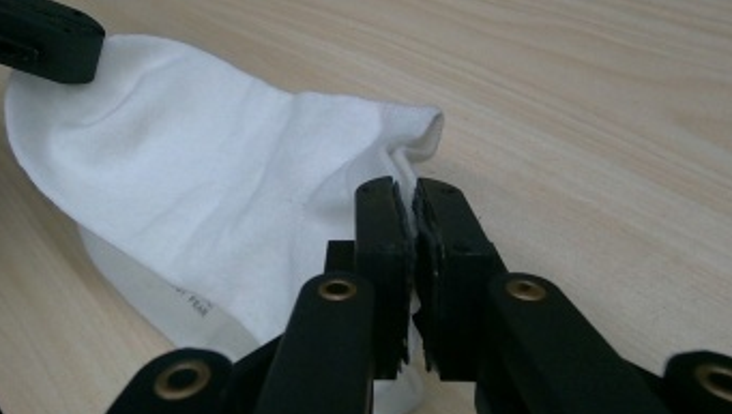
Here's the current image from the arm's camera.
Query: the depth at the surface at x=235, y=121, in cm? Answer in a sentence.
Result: The surface at x=235, y=121 has a depth from the camera of 16.8 centimeters.
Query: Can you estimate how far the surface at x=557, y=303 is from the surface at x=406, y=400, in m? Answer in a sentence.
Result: The surface at x=406, y=400 and the surface at x=557, y=303 sit about 0.093 meters from each other.
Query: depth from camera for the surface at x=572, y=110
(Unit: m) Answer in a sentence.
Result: The camera sees the surface at x=572, y=110 at a depth of 0.190 meters.
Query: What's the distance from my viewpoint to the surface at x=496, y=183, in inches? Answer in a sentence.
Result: From the viewpoint of this photo, the surface at x=496, y=183 is 7.1 inches away.
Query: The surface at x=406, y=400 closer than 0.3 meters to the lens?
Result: yes
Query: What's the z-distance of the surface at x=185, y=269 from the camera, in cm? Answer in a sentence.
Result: From where the picture was taken, the surface at x=185, y=269 is about 13.9 centimeters away.
